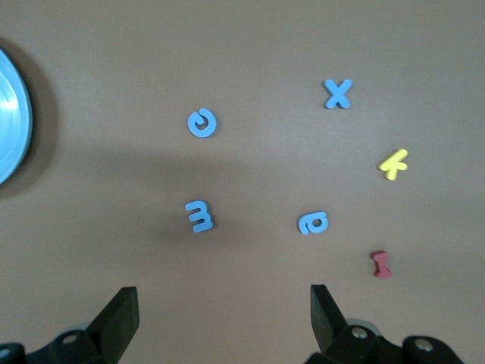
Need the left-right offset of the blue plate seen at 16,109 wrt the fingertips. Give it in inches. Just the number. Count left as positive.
+9.9
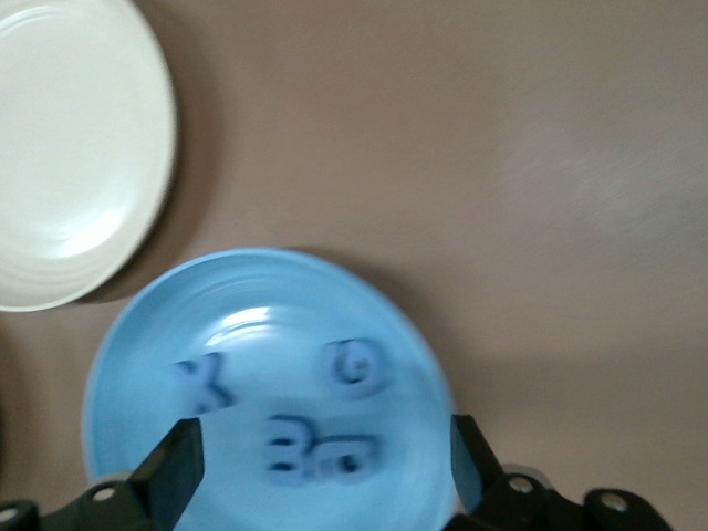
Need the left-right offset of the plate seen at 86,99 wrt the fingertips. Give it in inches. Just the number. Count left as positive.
+6.0
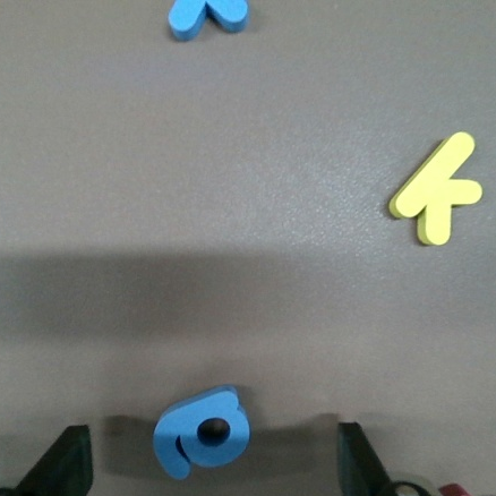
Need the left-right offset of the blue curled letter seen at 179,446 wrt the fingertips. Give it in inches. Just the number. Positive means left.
+0.4
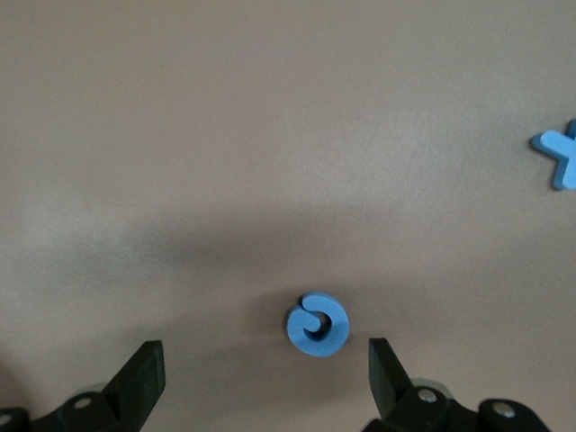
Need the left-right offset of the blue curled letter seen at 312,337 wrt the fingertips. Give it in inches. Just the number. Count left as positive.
-0.9
